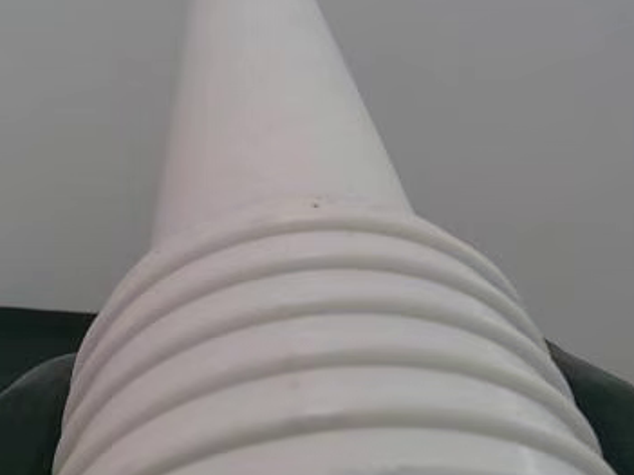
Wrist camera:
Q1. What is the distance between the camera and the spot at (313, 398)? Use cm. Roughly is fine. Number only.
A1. 5

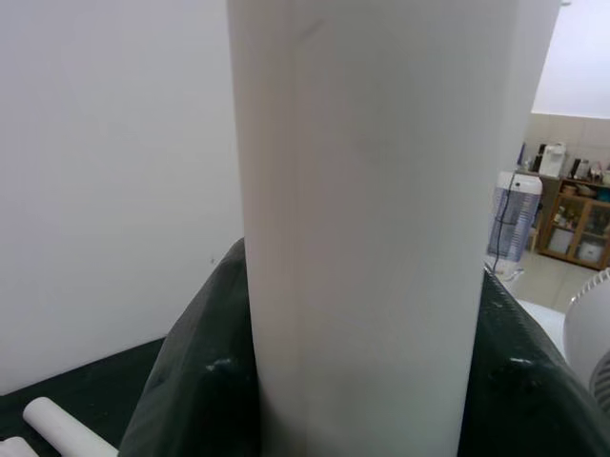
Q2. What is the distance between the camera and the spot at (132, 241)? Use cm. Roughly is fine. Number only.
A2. 49

